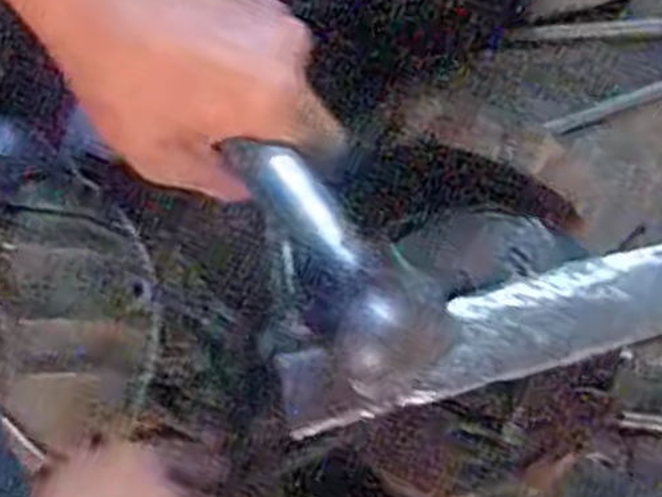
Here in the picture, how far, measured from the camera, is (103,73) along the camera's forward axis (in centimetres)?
35.3

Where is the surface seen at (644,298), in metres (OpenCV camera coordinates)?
(0.155, 0.025, 0.458)

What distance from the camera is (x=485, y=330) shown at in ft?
1.462

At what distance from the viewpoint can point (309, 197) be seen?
359 mm

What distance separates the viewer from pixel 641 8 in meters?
0.838

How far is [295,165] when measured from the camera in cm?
36.3

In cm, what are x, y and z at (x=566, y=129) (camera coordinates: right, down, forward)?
(21.3, -10.8, 83.3)

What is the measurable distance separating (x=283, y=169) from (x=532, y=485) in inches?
19.92

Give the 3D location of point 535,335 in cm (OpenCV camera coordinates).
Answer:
(9.9, 4.2, 44.7)

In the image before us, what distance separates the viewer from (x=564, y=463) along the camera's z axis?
777 mm

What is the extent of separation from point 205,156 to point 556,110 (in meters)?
0.536

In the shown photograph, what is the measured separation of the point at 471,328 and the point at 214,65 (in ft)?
0.599

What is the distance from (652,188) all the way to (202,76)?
1.966 ft

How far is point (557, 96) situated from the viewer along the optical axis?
82.8 centimetres

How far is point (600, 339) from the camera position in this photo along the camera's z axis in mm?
455

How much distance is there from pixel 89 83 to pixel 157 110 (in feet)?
0.093

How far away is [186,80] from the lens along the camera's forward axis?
13.90 inches

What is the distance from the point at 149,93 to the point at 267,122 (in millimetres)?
47
